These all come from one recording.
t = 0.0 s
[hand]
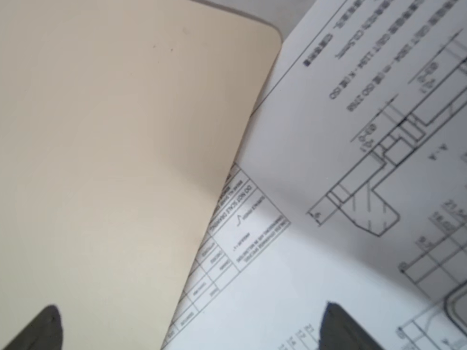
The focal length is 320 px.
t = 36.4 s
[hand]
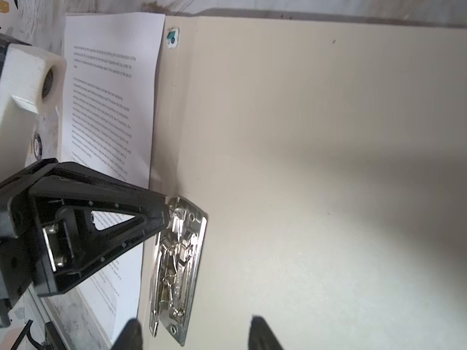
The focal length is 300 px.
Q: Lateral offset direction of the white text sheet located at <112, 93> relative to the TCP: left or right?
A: left
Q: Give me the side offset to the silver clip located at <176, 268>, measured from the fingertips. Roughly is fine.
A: 1 centimeter to the left
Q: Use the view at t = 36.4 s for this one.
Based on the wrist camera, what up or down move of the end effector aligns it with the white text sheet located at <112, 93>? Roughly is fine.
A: 2 centimeters up
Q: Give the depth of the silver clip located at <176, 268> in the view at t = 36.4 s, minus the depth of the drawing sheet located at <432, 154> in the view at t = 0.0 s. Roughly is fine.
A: 11 centimeters
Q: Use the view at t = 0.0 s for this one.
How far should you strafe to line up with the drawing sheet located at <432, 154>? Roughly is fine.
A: 8 centimeters to the right
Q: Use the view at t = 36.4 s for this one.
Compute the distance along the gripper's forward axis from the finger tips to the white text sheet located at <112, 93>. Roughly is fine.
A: 21 centimeters
